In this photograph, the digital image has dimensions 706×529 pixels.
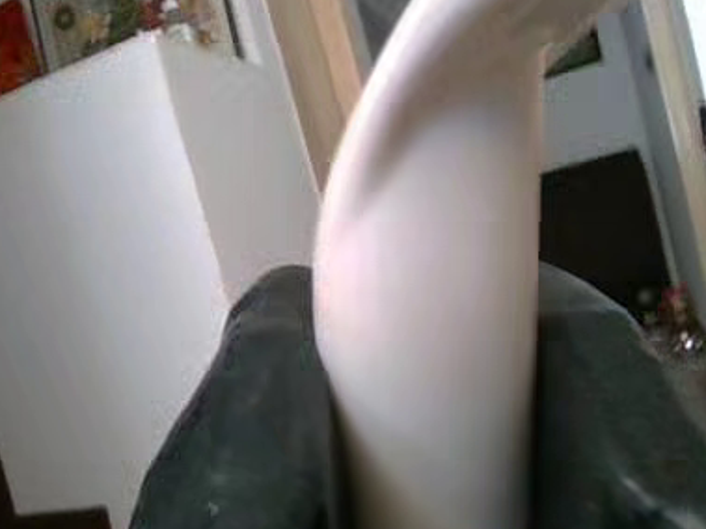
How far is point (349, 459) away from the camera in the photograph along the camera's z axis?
0.229ft

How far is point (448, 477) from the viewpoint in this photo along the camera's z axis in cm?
6.9

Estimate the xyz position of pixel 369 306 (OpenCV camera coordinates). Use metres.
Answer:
(0.001, 0.004, 0.065)

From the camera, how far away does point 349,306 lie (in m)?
0.066

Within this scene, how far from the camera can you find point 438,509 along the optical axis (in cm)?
7.0

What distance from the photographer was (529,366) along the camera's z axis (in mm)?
69

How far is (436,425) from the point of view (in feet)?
0.220

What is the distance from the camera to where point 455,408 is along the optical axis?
0.218 ft

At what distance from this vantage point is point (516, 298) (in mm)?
66

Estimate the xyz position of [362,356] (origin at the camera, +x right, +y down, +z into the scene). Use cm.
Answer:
(0.1, 0.8, 6.7)

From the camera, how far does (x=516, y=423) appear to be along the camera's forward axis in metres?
0.069
